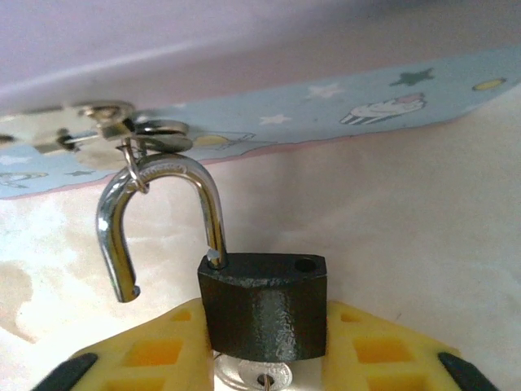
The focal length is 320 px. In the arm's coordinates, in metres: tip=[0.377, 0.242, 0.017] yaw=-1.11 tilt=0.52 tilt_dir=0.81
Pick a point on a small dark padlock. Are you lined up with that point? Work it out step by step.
Small dark padlock: at (264, 305)
Where the gripper would land: (262, 320)
Gap right in the picture ~ 0.004 m
Gap up in the picture ~ 0.009 m
Picture right, in the arm's axes = (cos(yaw), sin(yaw)) = (cos(-1.11), sin(-1.11)) = (0.445, -0.896)
Picture up, in the arm's axes = (-sin(yaw), cos(yaw)) = (0.896, 0.445)
Move = gap right * picture right + gap up * picture up = 0.004 * (0.445, -0.896) + 0.009 * (0.896, 0.445) = (0.010, 0.000) m
Target = tip + move = (0.377, 0.242) + (0.010, 0.000) = (0.387, 0.242) m
Distance to move = sqrt(0.010**2 + 0.000**2) = 0.010 m
Lined up (within 0.02 m)? 0.010 < 0.02, so yes
